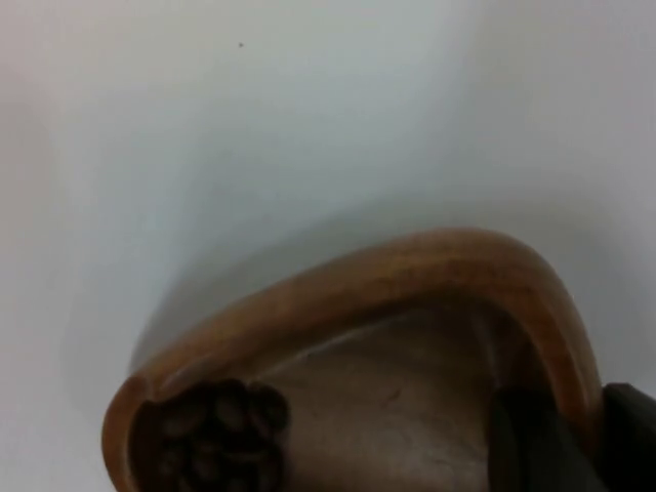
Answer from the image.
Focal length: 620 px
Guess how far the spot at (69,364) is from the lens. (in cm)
13.9 centimeters
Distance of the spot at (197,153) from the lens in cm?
12.9 centimeters
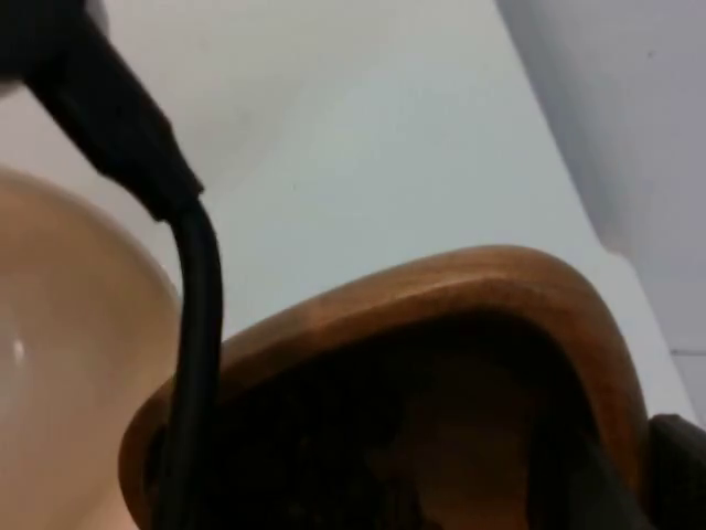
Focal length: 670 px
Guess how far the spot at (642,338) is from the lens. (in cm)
60.9 centimeters
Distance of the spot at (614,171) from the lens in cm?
56.1 centimeters
